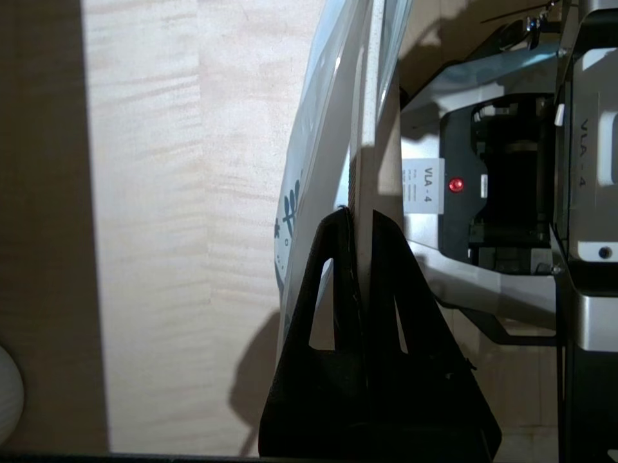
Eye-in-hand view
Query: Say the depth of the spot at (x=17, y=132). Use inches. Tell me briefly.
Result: Estimated at 12.0 inches.
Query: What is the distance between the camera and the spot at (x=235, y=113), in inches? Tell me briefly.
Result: Its depth is about 11.2 inches.
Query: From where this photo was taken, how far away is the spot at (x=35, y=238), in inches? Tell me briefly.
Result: 12.0 inches from the camera.
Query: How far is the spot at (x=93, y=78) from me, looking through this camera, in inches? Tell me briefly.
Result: I'd estimate 11.6 inches.
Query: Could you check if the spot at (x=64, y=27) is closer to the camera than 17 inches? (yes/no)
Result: yes
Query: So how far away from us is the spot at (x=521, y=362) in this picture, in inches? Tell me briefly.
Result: It's about 39.4 inches away.
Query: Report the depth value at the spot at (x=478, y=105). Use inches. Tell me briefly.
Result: About 30.7 inches.
